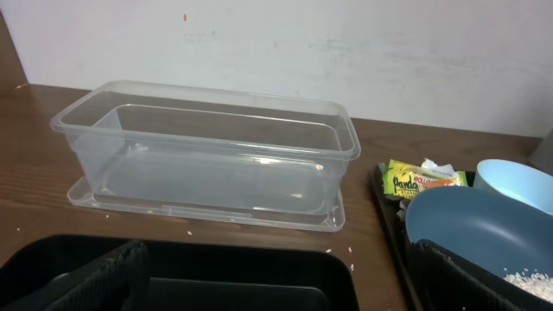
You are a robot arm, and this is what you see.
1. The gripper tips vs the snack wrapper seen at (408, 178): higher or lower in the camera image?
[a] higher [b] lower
[b]
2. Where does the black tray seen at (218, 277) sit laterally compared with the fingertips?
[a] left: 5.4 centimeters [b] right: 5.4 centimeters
[a]
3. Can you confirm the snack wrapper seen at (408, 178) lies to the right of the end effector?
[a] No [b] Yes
[b]
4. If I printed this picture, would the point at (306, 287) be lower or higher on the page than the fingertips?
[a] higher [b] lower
[b]
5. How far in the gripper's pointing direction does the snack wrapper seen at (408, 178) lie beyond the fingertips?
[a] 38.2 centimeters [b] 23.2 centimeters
[b]
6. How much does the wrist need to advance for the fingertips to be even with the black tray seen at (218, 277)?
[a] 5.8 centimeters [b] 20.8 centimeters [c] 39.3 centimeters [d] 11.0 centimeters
[d]
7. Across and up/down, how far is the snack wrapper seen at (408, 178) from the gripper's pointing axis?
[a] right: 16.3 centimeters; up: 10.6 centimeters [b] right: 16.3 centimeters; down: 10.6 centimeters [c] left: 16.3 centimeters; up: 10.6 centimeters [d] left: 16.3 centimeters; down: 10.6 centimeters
[b]
